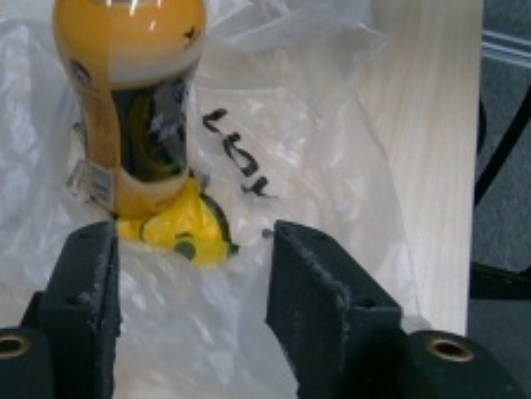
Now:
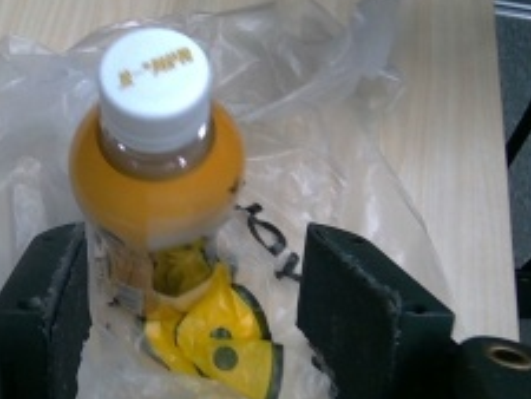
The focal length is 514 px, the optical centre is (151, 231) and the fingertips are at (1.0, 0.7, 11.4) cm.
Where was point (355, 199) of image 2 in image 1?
[326, 133]
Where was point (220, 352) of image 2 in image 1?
[180, 246]
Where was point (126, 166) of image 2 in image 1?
out of view
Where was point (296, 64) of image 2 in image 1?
[285, 10]
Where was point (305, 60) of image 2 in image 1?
[293, 6]
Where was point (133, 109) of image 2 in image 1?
out of view
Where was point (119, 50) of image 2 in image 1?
out of view
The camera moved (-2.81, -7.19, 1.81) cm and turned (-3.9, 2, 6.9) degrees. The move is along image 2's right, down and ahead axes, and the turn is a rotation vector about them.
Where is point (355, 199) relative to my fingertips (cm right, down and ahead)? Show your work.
Same point in image 1: (326, 133)
Lens distortion: small
Corrected for the turn = (326, 133) rotated by (3.9, -2, -6.9) degrees = (294, 78)
Disparity in y = 78 - 199 = -121 px
Pixels from centre = 78 - 231 = -153 px
Depth = (focal length × move down - pixels from centre × move ahead) / disparity = (514 × (-7.19) - (-153) × 1.81) / (-121) = (-3695.66 - (-276.93)) / (-121) = -3418.73 / (-121) = 28.3 cm
Right of the camera = (x - centre x) × depth / focal length = (355 - 151) × 28.3 / 514 = 11.2 cm
Down from the camera = (y - centre y) × depth / focal length = (199 - 231) × 28.3 / 514 = -1.8 cm
From the fingertips = (right, down, depth) - fingertips = (11.2, -1.8, 28.3) - (1.0, 0.7, 11.4) = (10.2, -2.5, 16.9) cm
If I closed now, would that point be between the fingertips? no
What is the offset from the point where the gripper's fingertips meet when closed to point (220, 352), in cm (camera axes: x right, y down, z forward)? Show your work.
Same point in image 1: (180, 246)
Lens distortion: small
Corrected for the turn = (180, 246) rotated by (3.9, -2, -6.9) degrees = (162, 209)
Disparity in y = 209 - 352 = -143 px
Pixels from centre = 209 - 231 = -22 px
Depth = (focal length × move down - pixels from centre × move ahead) / disparity = (514 × (-7.19) - (-22) × 1.81) / (-143) = (-3695.66 - (-39.82)) / (-143) = -3655.84 / (-143) = 25.6 cm
Right of the camera = (x - centre x) × depth / focal length = (220 - 151) × 25.6 / 514 = 3.4 cm
Down from the camera = (y - centre y) × depth / focal length = (352 - 231) × 25.6 / 514 = 6.0 cm
From the fingertips = (right, down, depth) - fingertips = (3.4, 6.0, 25.6) - (1.0, 0.7, 11.4) = (2.4, 5.3, 14.2) cm
If I closed now, would that point be between the fingertips? no
